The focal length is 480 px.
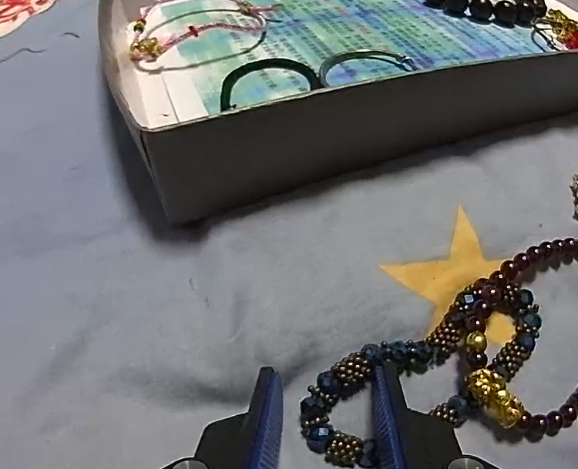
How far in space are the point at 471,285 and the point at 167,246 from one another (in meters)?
0.090

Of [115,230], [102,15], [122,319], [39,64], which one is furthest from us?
[39,64]

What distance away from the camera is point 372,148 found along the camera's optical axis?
0.149m

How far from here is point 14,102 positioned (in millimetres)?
200

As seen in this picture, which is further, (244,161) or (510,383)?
(244,161)

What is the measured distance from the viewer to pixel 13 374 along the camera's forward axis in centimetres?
10.7

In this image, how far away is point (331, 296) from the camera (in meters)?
0.127

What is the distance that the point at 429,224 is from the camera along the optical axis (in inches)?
5.57

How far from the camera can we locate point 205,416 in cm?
10.6

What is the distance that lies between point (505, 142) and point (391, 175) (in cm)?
5.2

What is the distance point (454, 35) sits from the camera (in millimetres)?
226

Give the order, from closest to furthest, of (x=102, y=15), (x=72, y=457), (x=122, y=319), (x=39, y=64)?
(x=72, y=457) < (x=122, y=319) < (x=102, y=15) < (x=39, y=64)

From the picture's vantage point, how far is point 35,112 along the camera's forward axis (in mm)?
193

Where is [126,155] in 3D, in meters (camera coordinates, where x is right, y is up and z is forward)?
(-0.061, 0.030, 0.168)

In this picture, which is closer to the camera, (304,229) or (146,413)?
(146,413)

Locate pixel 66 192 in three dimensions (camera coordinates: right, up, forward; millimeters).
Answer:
(-79, 16, 156)

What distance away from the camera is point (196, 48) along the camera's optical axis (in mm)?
220

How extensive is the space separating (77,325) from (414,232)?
10.1 centimetres

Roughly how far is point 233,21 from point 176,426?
210mm

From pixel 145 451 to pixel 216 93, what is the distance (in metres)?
0.140

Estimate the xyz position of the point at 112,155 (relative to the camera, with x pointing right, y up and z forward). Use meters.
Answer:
(-0.066, 0.030, 0.169)

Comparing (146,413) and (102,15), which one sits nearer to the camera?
(146,413)

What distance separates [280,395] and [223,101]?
11.9 centimetres
